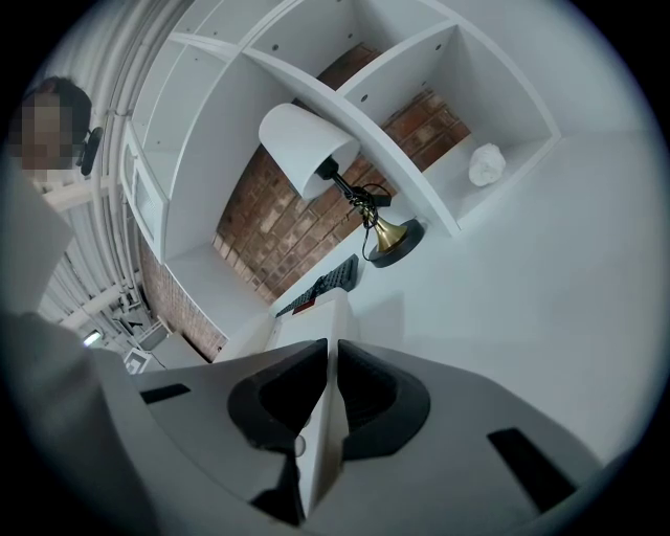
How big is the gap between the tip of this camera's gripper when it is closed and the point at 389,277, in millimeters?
185

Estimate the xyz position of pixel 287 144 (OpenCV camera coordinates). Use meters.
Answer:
(-0.088, -0.223, 0.244)

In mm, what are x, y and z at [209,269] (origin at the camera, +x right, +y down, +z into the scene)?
(-542, 12, 586)

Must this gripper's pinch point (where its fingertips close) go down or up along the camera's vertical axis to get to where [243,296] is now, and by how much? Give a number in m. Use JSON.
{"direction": "down", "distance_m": 0.081}

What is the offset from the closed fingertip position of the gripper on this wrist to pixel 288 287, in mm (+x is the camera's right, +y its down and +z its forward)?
(-212, 44, 619)

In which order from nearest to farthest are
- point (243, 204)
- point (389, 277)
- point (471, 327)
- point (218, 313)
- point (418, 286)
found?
point (471, 327) → point (418, 286) → point (389, 277) → point (218, 313) → point (243, 204)

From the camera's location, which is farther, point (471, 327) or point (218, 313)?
point (218, 313)

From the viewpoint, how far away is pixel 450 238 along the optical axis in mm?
200

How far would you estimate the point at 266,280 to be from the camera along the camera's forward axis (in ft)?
2.446

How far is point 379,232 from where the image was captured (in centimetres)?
31.5

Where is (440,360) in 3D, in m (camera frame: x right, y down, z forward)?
(0.081, 0.073, 0.100)

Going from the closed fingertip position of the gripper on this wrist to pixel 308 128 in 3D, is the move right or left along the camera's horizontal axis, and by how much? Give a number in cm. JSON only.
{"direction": "left", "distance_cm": 4.0}

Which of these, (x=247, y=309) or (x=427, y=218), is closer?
(x=427, y=218)

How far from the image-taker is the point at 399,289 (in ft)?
0.710

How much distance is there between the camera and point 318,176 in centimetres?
31.5

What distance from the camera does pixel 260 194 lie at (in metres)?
0.563

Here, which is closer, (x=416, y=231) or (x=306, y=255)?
(x=416, y=231)

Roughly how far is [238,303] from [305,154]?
2.048 ft

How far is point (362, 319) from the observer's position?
228mm

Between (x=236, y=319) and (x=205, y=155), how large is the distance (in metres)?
0.572

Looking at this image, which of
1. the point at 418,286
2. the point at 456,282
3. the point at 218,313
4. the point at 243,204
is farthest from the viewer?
the point at 243,204

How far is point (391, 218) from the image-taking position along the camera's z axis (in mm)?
393

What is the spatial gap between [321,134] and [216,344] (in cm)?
202.6

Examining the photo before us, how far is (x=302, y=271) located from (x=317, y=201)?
11.61 inches

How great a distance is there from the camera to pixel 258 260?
70.5cm

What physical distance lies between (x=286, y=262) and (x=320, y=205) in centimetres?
28.6

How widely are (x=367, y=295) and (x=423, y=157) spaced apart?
44.6 centimetres
